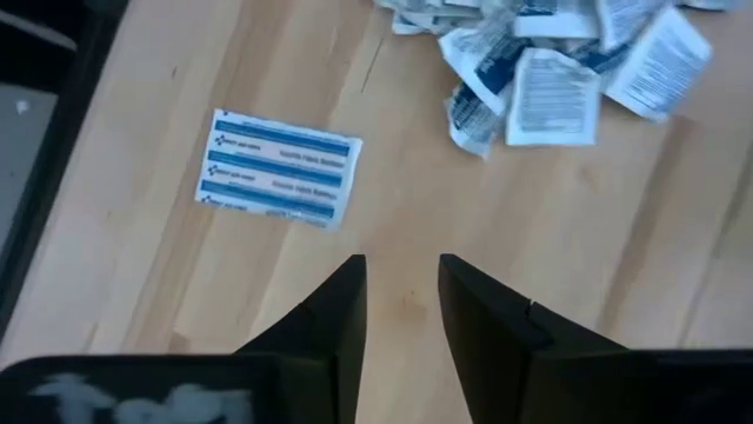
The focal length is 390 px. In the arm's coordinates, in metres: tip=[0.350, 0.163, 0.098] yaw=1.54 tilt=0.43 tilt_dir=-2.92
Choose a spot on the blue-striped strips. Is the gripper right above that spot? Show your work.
Blue-striped strips: at (279, 169)
Where the gripper would land: (414, 255)
Offset right in the picture: about -0.077 m
Offset up in the picture: about 0.049 m
Picture right, in the arm's axes = (cos(yaw), sin(yaw)) = (cos(1.54), sin(1.54)) = (0.031, 1.000)
Picture up, in the arm's axes = (-sin(yaw), cos(yaw)) = (-1.000, 0.031)
Move = offset right * picture right + offset up * picture up = -0.077 * (0.031, 1.000) + 0.049 * (-1.000, 0.031) = (-0.051, -0.075) m
Goal = tip + move = (0.350, 0.163) + (-0.051, -0.075) = (0.299, 0.088) m
Distance to move = sqrt((-0.051)^2 + (-0.075)^2) = 0.091 m
Lined up (within 0.02 m)? 0.091 >= 0.02, so no
